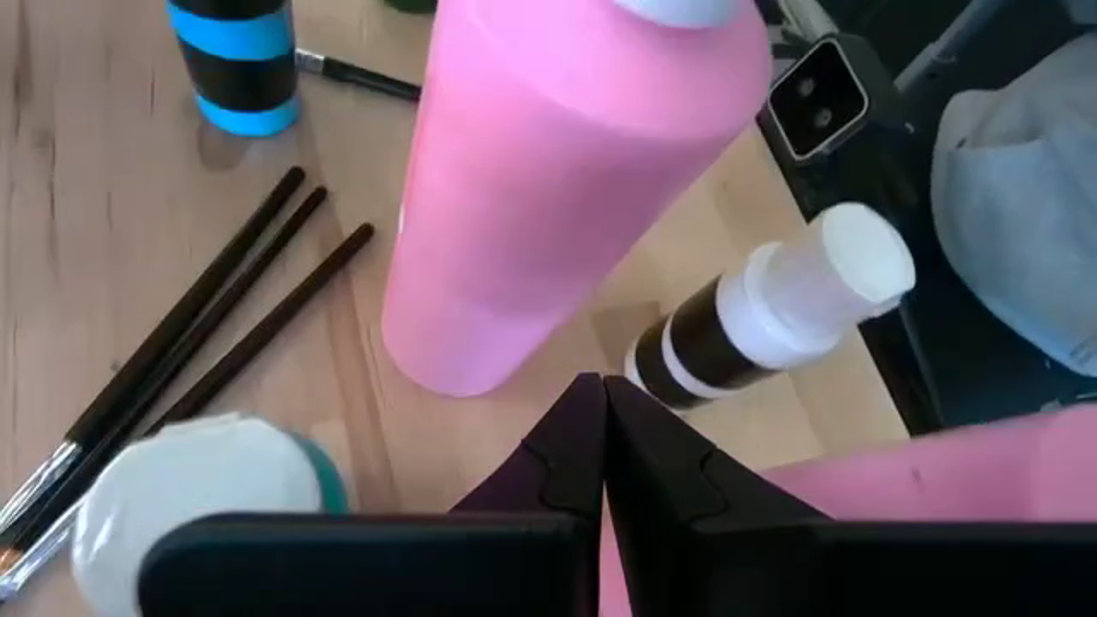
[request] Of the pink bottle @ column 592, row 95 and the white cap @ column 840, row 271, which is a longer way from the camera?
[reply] The white cap.
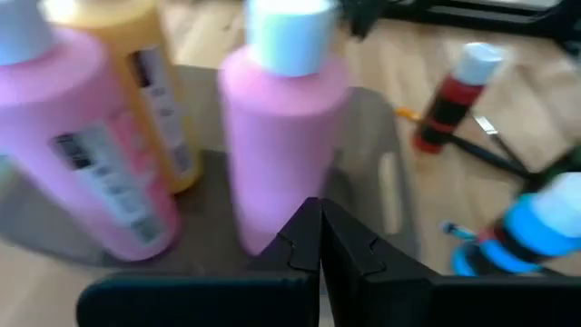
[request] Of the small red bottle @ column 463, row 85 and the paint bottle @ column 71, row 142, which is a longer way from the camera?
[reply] The small red bottle.
